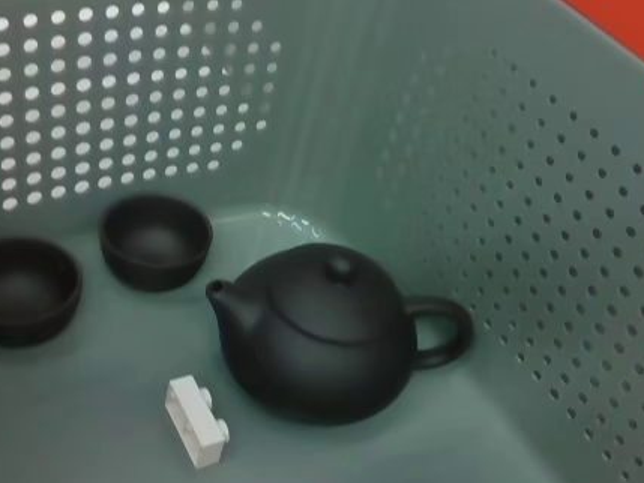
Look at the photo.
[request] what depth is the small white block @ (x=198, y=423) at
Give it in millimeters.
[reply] 350mm
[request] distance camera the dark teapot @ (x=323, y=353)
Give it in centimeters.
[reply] 35.7cm
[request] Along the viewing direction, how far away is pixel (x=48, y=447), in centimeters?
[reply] 34.8cm
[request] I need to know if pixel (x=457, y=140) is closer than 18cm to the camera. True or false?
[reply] False
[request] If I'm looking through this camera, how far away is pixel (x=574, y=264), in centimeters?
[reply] 35.1cm
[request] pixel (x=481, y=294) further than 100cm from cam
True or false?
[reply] False
